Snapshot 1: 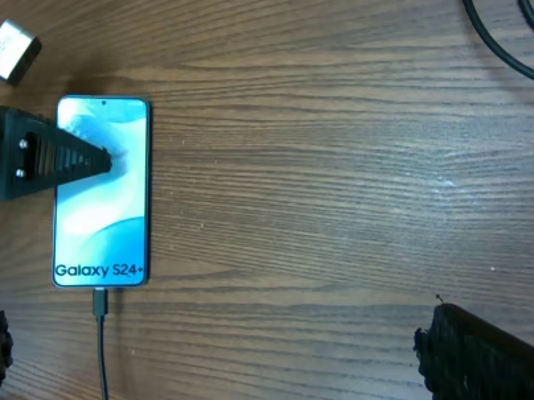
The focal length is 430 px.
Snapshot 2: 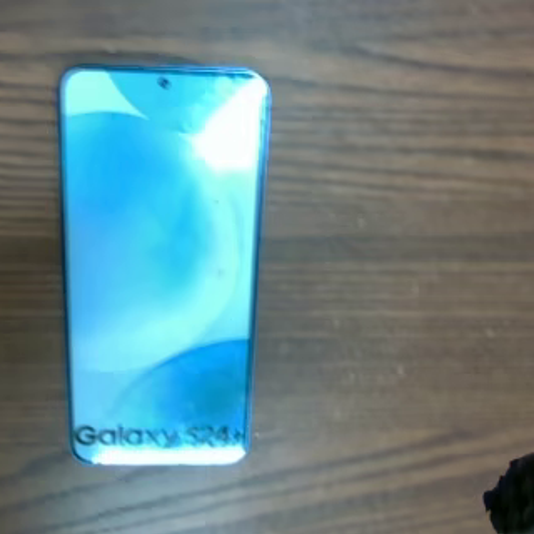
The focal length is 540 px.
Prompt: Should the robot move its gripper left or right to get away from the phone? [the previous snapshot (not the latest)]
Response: right

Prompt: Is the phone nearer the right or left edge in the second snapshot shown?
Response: left

